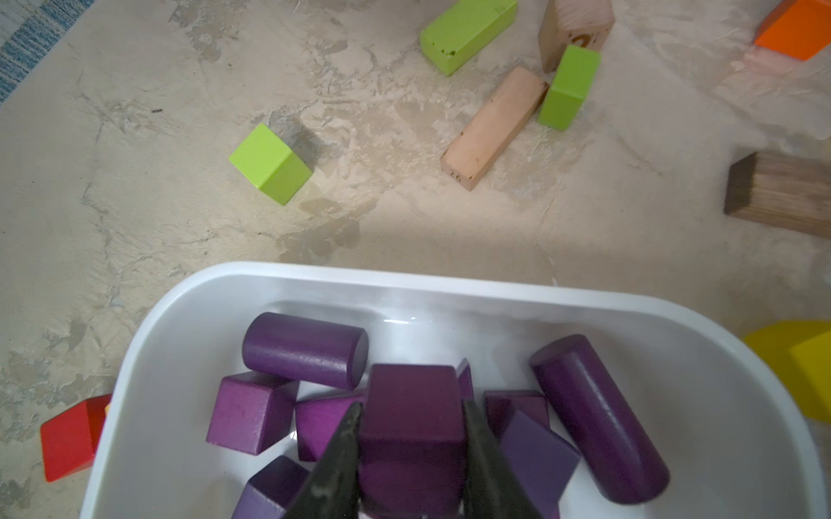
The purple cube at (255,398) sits 14.8 centimeters from the camera.
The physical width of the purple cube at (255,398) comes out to 4.0 centimeters.
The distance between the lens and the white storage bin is 10.5 centimeters.
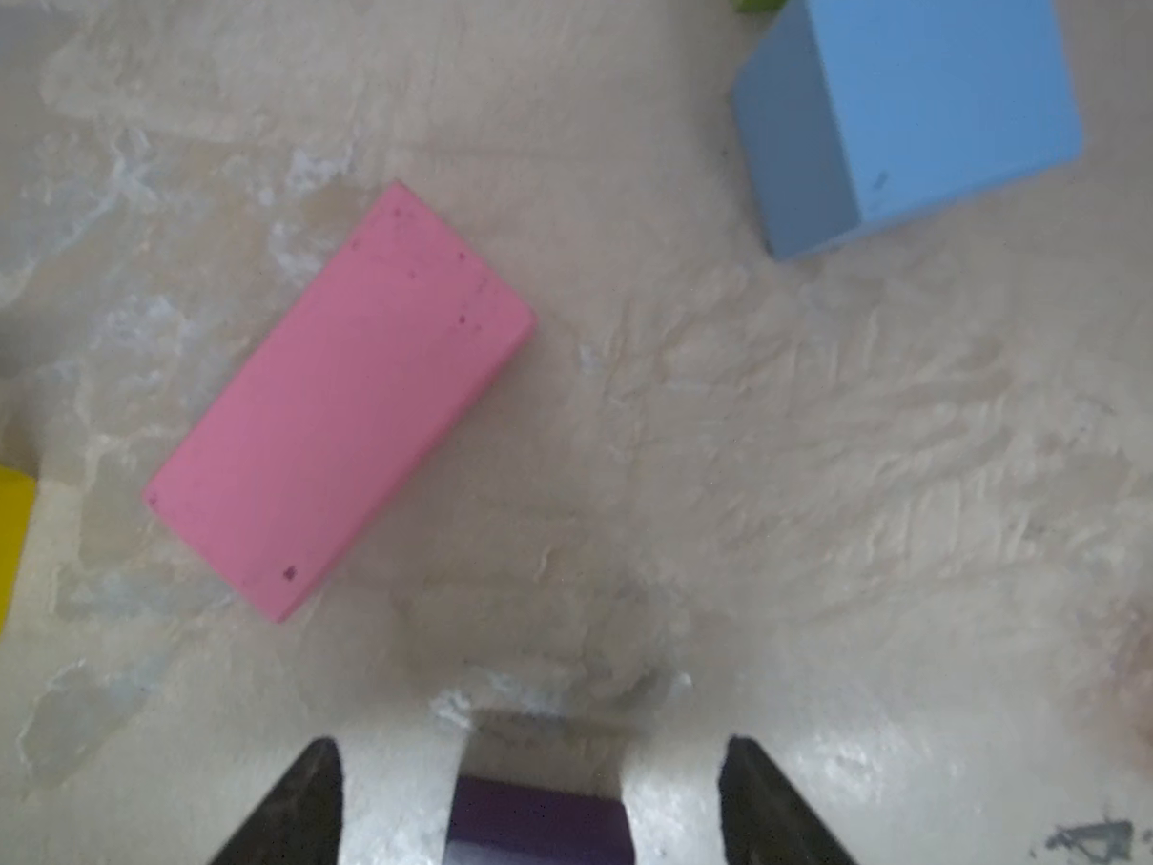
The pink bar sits 9.8 centimeters from the camera.
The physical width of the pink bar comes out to 2.9 centimeters.
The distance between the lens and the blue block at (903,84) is 8.2 centimeters.
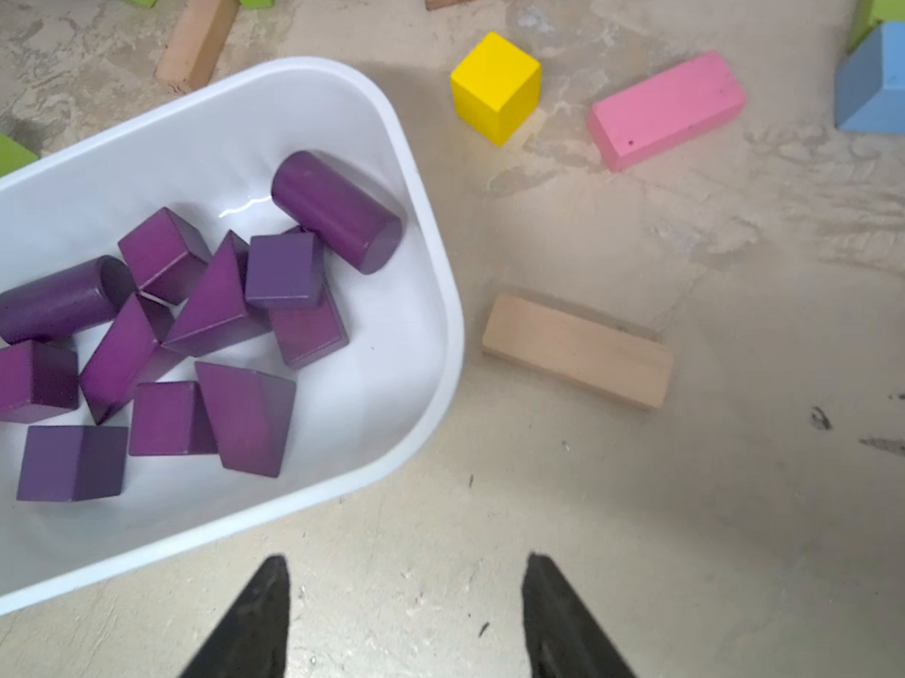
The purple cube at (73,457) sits 22.4 centimeters from the camera.
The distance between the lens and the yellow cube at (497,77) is 23.2 centimeters.
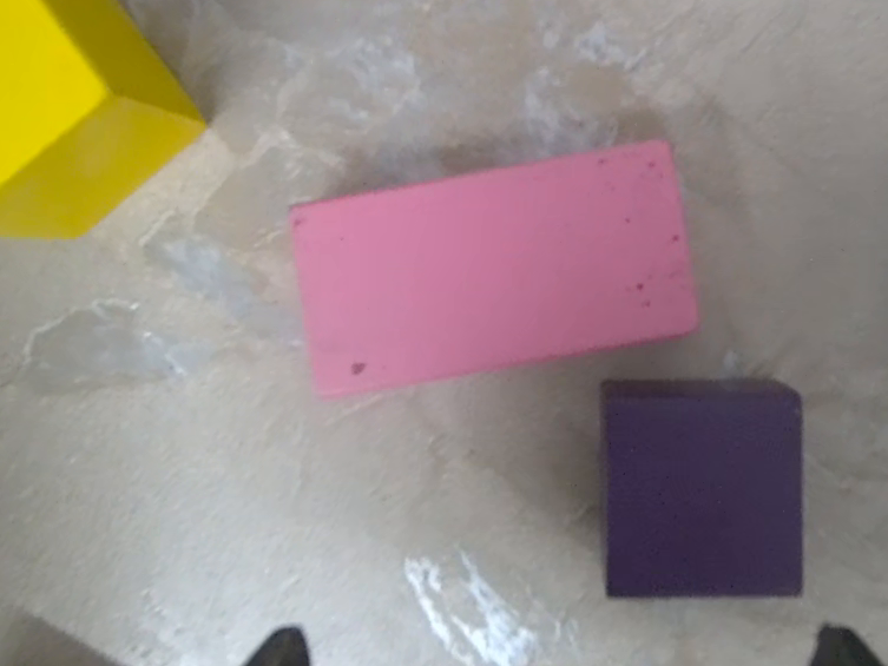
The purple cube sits 12.4 centimeters from the camera.
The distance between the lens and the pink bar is 12.4 centimeters.
